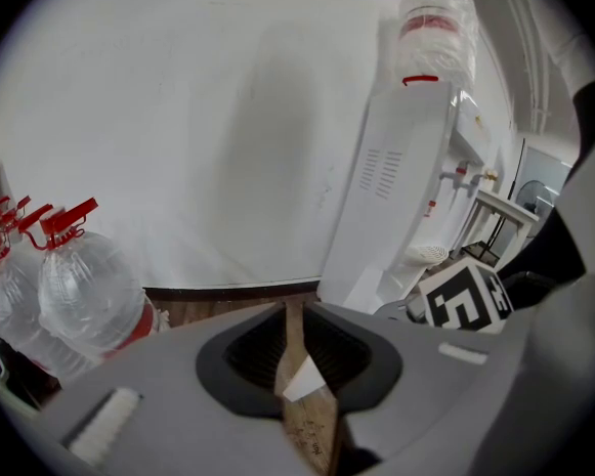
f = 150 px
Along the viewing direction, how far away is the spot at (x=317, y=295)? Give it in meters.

Approx. 0.720 m.

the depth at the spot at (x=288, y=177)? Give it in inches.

Approx. 16.9 in.

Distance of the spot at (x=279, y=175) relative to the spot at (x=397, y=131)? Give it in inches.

Approx. 13.0 in.

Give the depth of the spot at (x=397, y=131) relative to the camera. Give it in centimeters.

Approx. 28.1 cm.

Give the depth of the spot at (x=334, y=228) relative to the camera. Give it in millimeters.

Approx. 578 mm.

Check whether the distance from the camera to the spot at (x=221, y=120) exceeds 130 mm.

Yes.

